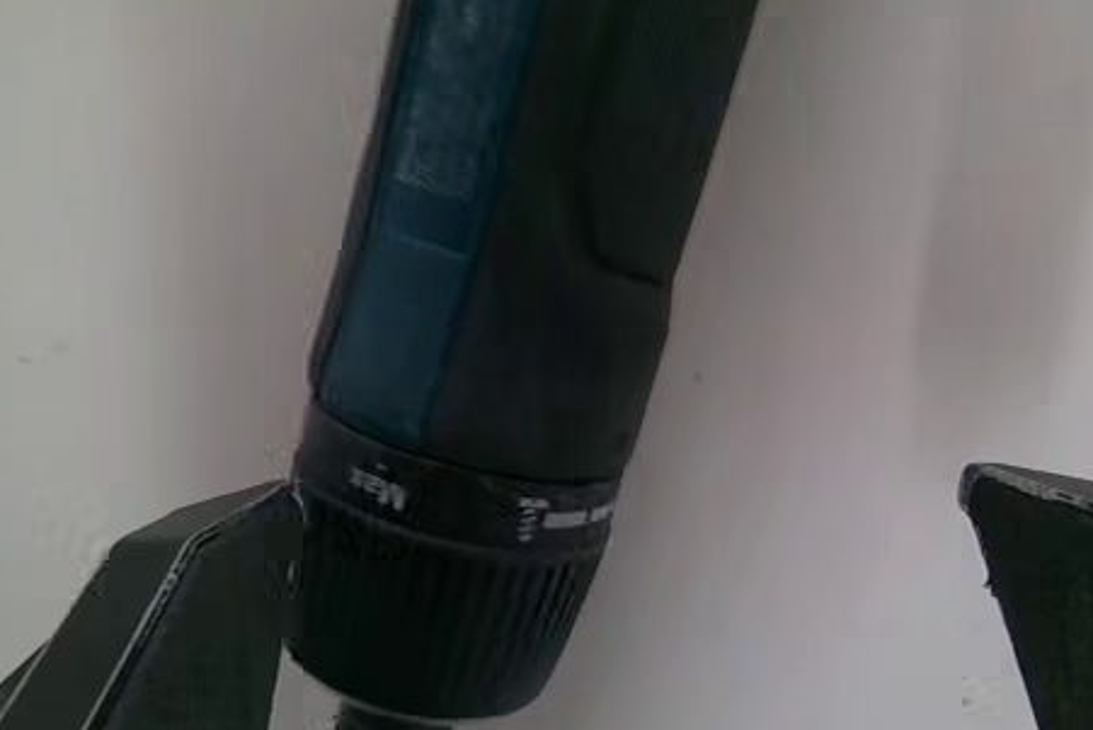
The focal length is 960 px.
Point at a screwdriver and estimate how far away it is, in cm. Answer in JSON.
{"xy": [578, 8], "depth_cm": 9.7}
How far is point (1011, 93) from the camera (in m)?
0.123
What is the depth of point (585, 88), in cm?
10.0
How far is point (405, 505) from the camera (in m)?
0.109
